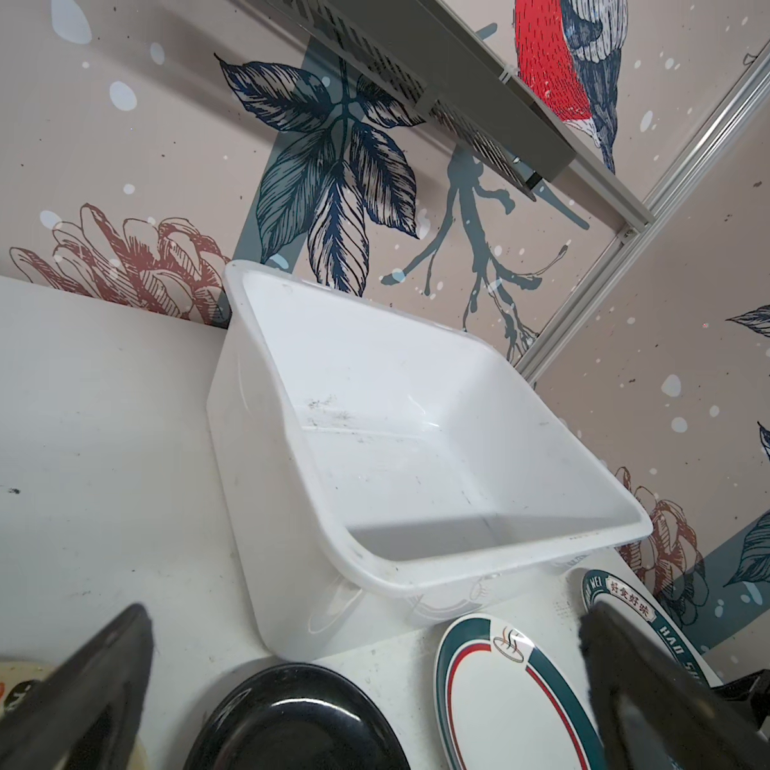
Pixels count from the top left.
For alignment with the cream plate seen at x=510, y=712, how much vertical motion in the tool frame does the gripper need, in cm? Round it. Down 32 cm.
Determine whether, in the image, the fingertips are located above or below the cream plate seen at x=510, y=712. Above.
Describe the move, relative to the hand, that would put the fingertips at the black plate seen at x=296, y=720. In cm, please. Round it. Left 4 cm; down 22 cm; forward 9 cm.
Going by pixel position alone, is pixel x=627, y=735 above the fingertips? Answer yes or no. No.
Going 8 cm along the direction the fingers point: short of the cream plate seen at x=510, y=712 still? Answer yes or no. Yes.
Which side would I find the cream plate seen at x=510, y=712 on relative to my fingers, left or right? Right.
